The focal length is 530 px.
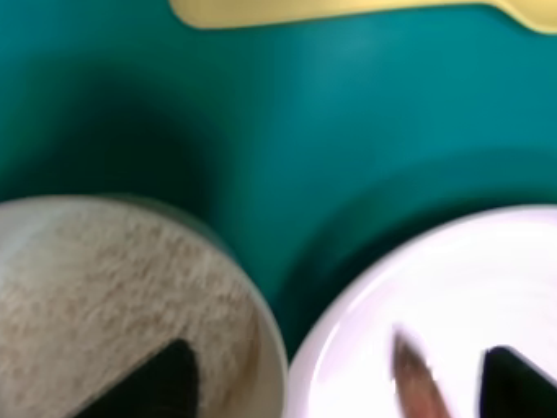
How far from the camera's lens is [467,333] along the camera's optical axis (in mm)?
207

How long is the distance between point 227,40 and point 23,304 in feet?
0.370

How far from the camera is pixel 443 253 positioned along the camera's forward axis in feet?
0.614

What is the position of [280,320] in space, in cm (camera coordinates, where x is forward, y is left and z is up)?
(20.9, -0.1, -4.3)

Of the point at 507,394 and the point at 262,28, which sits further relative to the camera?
the point at 262,28

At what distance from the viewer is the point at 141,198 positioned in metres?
0.193

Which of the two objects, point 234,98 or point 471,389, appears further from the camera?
point 471,389

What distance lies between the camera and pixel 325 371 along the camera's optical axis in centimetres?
19.9

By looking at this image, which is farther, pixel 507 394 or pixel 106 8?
pixel 106 8

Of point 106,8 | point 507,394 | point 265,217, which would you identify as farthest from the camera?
point 265,217

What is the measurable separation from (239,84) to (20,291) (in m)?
0.101

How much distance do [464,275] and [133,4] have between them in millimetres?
150

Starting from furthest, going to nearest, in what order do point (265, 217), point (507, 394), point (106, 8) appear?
1. point (265, 217)
2. point (106, 8)
3. point (507, 394)

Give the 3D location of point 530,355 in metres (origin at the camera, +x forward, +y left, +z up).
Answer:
(0.211, -0.104, -0.060)

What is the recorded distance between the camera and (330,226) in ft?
0.649

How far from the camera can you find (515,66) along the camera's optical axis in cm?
18.2

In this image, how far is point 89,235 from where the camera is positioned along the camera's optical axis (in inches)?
7.29

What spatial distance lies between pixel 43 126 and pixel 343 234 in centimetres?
11.0

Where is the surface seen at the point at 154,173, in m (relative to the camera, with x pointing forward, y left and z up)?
(0.191, 0.043, 0.013)

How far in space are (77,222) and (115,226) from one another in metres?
0.012

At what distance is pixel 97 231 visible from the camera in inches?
7.27

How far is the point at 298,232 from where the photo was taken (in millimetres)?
198

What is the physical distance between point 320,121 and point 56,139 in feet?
0.295
